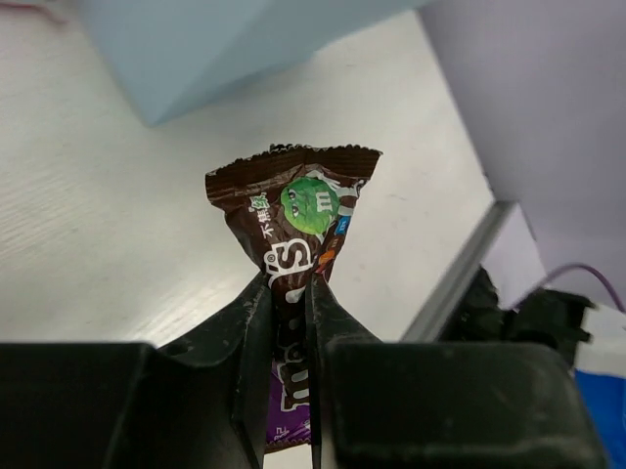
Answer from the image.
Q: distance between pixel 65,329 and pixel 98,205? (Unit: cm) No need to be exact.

About 8 cm

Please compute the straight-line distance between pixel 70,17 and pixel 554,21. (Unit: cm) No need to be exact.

About 56 cm

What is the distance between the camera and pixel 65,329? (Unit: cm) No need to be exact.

About 25 cm

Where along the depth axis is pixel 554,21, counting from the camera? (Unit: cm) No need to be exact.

About 50 cm

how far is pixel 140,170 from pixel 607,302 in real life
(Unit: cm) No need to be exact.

About 80 cm

